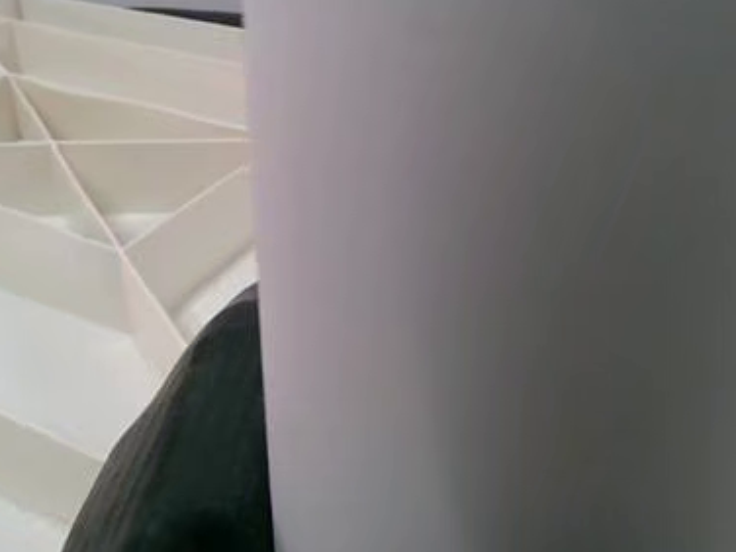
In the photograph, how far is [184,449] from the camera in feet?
0.20

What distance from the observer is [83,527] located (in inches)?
2.46

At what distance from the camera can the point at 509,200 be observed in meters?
0.05

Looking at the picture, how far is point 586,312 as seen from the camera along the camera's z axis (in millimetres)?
48

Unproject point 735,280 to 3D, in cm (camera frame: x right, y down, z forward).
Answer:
(2.3, 0.0, 4.8)

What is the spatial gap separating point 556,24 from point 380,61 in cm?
1.0

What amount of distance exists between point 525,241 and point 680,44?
14mm

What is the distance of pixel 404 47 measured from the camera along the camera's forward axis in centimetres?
4.4

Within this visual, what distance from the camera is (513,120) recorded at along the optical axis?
4.4 cm

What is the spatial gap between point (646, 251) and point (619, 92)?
0.01 meters

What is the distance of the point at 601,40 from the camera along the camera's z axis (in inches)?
1.59

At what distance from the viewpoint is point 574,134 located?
43 millimetres

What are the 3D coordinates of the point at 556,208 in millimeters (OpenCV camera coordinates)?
(11, -4, 45)

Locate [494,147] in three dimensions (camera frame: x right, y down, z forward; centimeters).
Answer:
(0.7, -0.7, 4.5)

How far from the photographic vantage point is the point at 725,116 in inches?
1.66
